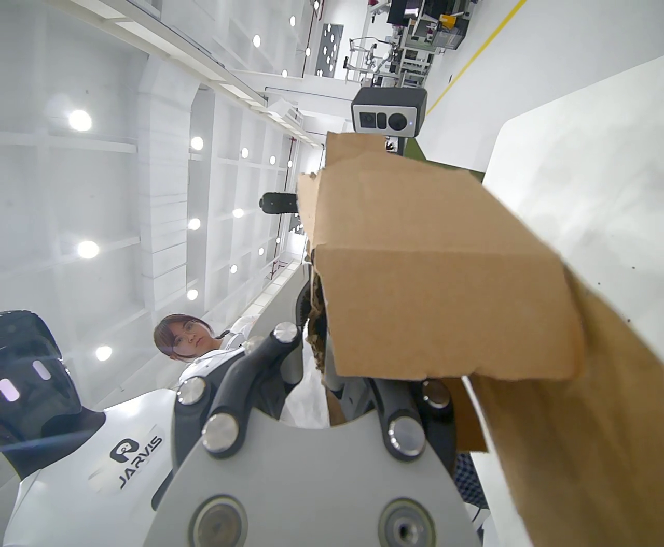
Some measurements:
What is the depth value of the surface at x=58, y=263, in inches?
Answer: 119.1 in
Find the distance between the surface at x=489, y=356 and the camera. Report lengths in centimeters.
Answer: 6.3 cm
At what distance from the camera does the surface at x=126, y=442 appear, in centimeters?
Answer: 31.4 cm
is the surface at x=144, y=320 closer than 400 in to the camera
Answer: yes
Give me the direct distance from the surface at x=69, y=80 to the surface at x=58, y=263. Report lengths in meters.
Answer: 2.328 m
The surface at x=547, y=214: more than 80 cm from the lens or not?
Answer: no
